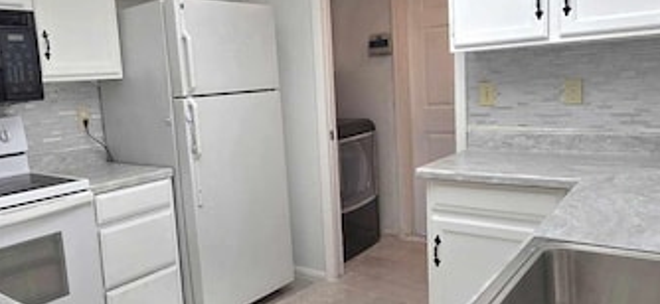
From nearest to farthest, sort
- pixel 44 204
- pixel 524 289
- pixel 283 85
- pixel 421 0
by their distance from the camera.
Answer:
pixel 524 289 → pixel 44 204 → pixel 283 85 → pixel 421 0

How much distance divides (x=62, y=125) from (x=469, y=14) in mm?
2007

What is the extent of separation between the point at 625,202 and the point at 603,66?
976 mm

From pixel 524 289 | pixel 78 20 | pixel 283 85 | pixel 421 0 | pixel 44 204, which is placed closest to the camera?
pixel 524 289

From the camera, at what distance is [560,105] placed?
7.59 ft

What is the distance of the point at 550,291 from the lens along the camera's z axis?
1086mm

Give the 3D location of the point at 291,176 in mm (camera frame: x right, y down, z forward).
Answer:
(-250, 149, 3188)

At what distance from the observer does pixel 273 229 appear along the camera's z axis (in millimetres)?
2911

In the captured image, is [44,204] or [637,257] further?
[44,204]

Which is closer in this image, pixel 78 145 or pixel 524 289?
pixel 524 289

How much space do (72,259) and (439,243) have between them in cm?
148

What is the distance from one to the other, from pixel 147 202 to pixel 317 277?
4.08ft

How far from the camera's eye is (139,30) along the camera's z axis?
2.46 m

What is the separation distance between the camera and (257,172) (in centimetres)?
279

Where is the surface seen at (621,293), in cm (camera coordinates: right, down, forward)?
(55, 27, 107)

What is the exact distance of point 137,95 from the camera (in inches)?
99.6

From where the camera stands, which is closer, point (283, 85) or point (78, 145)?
point (78, 145)

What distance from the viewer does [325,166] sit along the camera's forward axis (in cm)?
304

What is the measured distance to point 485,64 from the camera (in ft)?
8.04

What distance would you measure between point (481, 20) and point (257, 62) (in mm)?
1165

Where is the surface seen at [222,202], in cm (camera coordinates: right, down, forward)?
(-55, 25, 260)

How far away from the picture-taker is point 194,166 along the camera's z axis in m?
2.44

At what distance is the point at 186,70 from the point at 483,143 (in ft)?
4.62
